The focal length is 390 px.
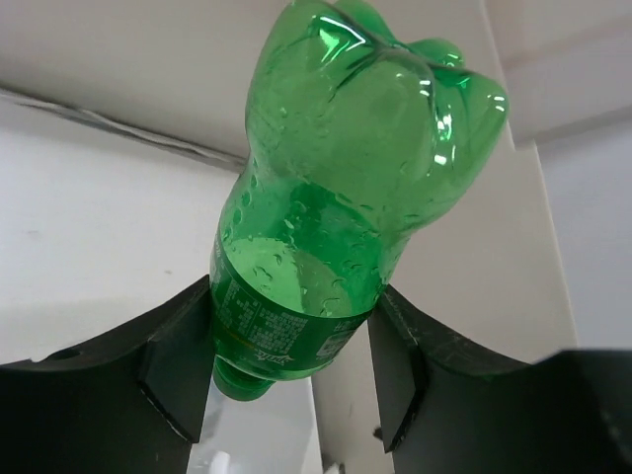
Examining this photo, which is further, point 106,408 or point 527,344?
point 527,344

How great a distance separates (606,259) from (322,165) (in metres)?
0.772

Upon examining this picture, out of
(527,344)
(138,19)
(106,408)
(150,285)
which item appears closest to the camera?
(106,408)

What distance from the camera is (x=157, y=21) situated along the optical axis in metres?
0.407

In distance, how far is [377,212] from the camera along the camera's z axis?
99mm

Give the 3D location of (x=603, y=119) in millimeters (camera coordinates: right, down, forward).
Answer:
(501, -205, 650)

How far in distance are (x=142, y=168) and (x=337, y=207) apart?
626 mm

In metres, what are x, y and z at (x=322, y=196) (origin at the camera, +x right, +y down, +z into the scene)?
(0.003, -0.011, 0.098)

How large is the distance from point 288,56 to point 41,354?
52.5 cm

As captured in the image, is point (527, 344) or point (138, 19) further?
point (527, 344)

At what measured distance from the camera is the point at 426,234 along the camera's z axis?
854 mm

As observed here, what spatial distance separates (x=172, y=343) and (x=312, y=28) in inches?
3.03

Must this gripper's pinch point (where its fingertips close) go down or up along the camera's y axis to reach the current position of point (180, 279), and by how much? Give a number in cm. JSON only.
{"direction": "down", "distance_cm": 5.0}

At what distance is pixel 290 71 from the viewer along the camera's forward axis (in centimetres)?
9.1

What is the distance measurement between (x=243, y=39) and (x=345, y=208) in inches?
17.17

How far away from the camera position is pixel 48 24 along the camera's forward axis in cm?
38.9

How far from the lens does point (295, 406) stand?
33.73 inches

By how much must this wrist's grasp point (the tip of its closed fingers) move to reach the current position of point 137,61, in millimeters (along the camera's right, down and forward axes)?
(-204, -236, 322)

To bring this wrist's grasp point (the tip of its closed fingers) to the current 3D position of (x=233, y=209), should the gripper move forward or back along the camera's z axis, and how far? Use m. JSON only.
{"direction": "back", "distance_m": 0.035}

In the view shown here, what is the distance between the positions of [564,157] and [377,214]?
0.769m

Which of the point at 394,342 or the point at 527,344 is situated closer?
the point at 394,342

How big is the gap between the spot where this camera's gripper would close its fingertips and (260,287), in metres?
0.044

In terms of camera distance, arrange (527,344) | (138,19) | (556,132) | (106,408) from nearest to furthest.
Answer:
(106,408) → (138,19) → (556,132) → (527,344)

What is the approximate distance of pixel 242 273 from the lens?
109 millimetres

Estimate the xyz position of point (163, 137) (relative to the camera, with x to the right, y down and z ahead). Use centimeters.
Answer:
(-26.1, -18.5, 69.3)

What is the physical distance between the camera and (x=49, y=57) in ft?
1.439

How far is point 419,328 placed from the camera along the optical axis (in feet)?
0.298
